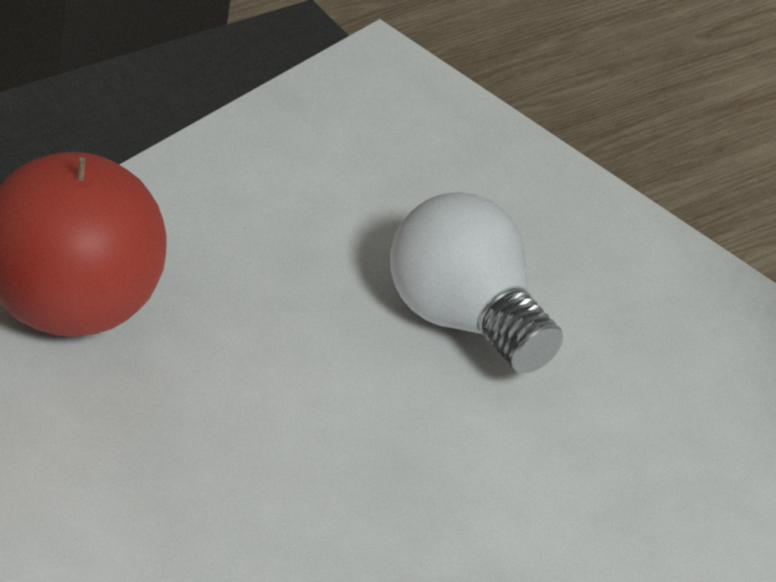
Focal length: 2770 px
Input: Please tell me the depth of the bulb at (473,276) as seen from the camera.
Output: Looks like 1127 millimetres.
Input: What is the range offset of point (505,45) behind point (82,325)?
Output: Approximately 1784 millimetres.
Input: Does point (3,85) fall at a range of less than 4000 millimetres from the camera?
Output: yep
